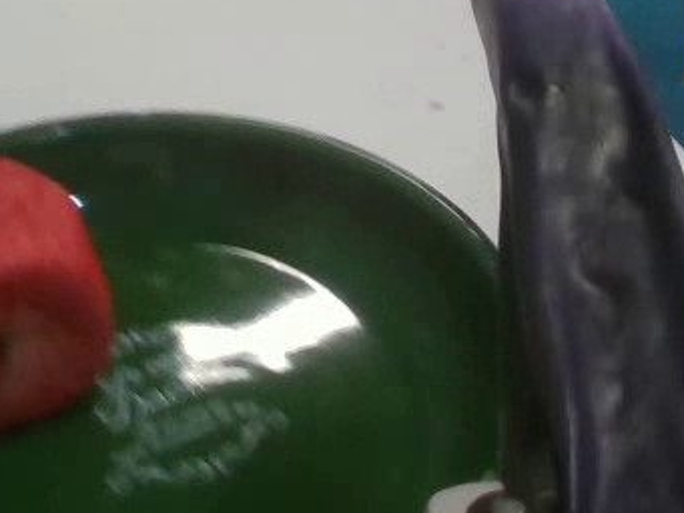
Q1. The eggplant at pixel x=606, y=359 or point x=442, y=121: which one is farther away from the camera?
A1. Point x=442, y=121

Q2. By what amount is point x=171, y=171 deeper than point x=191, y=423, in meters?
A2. 0.061 m

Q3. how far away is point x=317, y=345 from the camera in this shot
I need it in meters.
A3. 0.377 m

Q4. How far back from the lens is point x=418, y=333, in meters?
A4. 0.372 m

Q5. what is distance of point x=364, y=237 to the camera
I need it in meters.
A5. 0.398 m

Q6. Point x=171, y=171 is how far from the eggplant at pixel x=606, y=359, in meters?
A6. 0.269 m

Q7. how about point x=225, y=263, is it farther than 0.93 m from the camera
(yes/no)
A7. No

